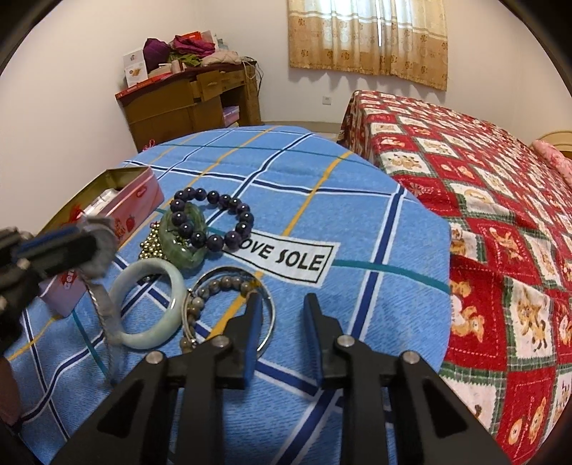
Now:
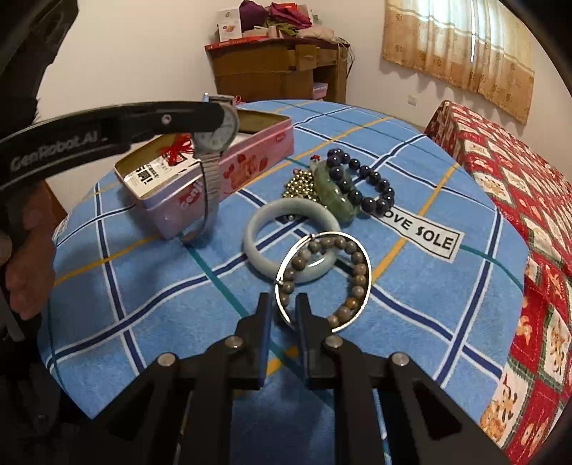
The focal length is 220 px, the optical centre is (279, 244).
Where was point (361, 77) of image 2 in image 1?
[272, 91]
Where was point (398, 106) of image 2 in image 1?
[313, 110]
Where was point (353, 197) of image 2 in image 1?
[194, 240]
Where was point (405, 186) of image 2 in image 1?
[272, 203]
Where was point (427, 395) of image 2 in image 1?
on the gripper
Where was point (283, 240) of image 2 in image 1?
[139, 303]
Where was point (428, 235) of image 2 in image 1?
[292, 258]
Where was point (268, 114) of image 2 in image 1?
[136, 168]
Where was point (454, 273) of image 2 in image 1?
[323, 300]
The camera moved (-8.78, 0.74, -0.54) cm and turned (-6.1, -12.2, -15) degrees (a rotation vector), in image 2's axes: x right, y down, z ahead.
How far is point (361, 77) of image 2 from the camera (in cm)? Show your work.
In image 1: (272, 91)
Lens distortion: too large to triangulate
Estimated depth ~ 154.7 cm
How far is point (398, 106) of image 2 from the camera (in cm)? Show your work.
In image 1: (313, 110)
Lens distortion: too large to triangulate
Estimated depth ~ 157.3 cm
